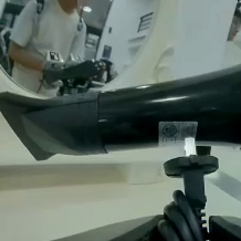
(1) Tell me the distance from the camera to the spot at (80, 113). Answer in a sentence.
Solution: The camera is separated from the spot at (80, 113) by 13.0 centimetres.
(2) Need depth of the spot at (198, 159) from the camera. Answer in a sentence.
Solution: From the viewpoint of this photo, the spot at (198, 159) is 9.6 centimetres away.
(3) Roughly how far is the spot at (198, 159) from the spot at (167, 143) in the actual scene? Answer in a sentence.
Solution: The straight-line distance between the spot at (198, 159) and the spot at (167, 143) is 2.6 centimetres.
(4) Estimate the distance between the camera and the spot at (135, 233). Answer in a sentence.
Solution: Measured from the camera, the spot at (135, 233) is 8.0 centimetres away.
